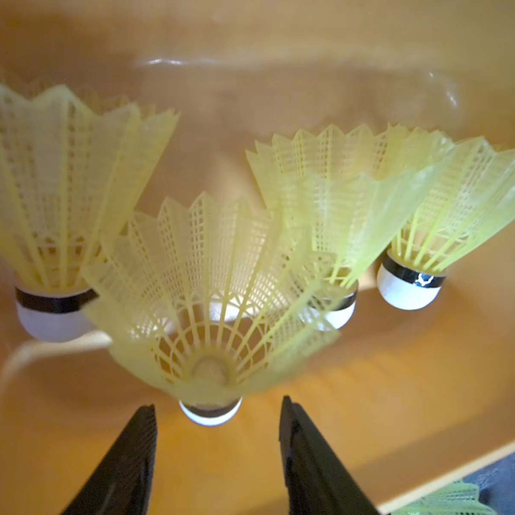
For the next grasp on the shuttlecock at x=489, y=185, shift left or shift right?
Right
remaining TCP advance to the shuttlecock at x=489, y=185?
1.5 in
